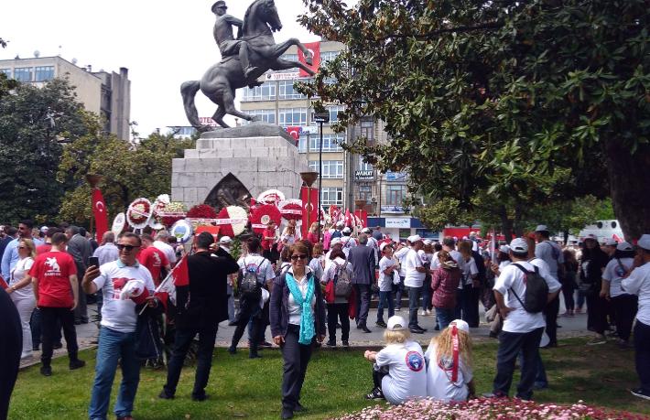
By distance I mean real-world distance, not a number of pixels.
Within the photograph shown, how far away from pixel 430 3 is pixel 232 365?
19.0 ft

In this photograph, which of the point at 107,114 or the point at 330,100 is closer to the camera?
the point at 330,100

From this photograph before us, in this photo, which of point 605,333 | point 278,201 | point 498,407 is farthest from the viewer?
point 278,201

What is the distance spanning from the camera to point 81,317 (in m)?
11.8

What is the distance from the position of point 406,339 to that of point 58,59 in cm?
5915

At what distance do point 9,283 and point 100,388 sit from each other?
14.5 feet

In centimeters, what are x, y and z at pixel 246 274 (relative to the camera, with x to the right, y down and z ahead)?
(-111, 91, 867)

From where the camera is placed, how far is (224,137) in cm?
1756

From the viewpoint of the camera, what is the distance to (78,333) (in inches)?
434

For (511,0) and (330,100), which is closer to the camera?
(511,0)

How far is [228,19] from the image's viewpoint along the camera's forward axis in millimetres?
17328

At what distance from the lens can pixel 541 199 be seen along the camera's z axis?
36.5ft

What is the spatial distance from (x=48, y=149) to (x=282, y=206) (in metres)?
23.8

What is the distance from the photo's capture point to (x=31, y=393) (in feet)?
22.8

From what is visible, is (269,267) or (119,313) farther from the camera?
(269,267)

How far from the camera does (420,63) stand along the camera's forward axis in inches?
350

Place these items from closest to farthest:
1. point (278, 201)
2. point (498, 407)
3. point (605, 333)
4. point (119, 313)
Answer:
point (498, 407) → point (119, 313) → point (605, 333) → point (278, 201)

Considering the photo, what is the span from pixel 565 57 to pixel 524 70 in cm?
55

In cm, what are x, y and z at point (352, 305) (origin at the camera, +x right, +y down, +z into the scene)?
(46, 162, 1040)

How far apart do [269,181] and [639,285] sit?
11127 mm

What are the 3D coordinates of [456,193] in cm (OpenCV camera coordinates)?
(182, -23, 846)

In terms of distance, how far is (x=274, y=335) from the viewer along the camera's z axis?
20.8ft

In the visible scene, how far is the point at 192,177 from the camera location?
17.2 m
